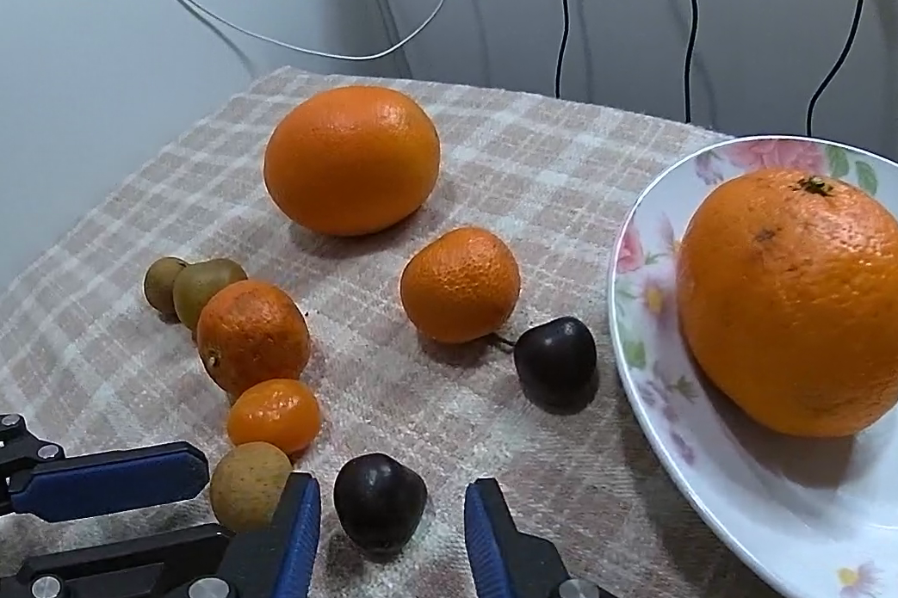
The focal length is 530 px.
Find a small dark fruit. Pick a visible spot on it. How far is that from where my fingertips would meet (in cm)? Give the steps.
Where the fingertips would meet: pixel (390, 503), depth ≈ 12.9 cm
Small dark fruit: pixel (380, 496), depth ≈ 12.6 cm
Forward = object depth - fingertip depth = 12.6 - 12.9 = -0.3 cm
Right of the fingertips ≈ -0.3 cm
Down from the fingertips ≈ -0.3 cm
Total distance = sqrt(forward^2 + right^2 + down^2) = sqrt((-0.3)^2 + (-0.3)^2 + (-0.3)^2) = 0.5 cm
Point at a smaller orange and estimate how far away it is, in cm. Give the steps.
Location: (279, 414)
Edges: (232, 407), (320, 421)
Apparent size = sqrt((320 - 232)^2 + (421 - 407)^2) = 89 px
Actual size ≈ 2.7 cm
Distance = focal length * actual size / apparent size = 530 * 2.7 / 89 = 16.1 cm
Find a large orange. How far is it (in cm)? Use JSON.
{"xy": [801, 281], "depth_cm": 8.3}
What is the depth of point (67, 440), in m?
0.197
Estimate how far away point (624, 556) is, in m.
0.116
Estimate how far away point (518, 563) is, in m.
0.088
